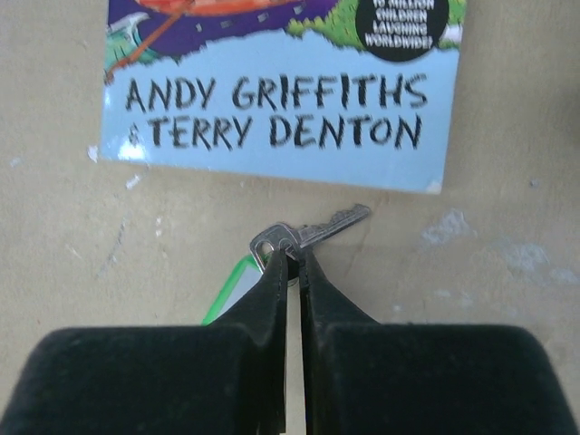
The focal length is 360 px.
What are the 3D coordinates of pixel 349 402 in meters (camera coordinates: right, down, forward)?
(0.005, 0.015, 0.030)

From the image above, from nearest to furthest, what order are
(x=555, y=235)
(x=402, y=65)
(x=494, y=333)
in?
(x=494, y=333)
(x=402, y=65)
(x=555, y=235)

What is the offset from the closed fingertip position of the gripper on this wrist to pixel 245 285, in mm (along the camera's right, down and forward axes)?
(-21, 12, 8)

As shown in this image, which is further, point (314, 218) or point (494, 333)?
point (314, 218)

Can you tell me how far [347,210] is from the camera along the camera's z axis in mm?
152

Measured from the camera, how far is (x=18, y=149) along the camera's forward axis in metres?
0.158

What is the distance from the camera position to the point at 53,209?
160 millimetres

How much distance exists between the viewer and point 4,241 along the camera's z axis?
16.2cm

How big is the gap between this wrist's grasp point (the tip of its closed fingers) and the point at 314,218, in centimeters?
2.0

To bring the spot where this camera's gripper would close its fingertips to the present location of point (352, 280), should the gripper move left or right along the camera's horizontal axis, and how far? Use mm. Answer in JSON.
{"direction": "right", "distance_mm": 26}

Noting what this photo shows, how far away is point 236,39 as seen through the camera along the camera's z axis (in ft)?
0.422

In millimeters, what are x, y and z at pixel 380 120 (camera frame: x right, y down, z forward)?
(30, -36, 126)

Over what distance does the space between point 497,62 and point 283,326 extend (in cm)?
13.9

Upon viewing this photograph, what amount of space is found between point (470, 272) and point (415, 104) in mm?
76

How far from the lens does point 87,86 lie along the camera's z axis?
15.3 centimetres

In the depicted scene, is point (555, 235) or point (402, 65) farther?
point (555, 235)

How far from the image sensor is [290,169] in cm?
13.0

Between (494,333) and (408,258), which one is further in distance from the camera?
(408,258)

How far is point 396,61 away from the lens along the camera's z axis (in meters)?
0.124

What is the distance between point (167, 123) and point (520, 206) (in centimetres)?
14.7

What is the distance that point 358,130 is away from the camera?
12.7cm

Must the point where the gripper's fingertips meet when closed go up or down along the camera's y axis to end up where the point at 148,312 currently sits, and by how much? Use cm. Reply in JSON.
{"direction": "down", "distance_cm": 2.5}

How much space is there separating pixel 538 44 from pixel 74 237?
21.4cm

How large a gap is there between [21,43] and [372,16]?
0.491ft

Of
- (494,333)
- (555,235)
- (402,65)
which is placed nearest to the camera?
(494,333)

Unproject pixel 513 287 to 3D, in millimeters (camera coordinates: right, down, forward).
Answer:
(93, 28, 151)

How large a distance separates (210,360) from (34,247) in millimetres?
172
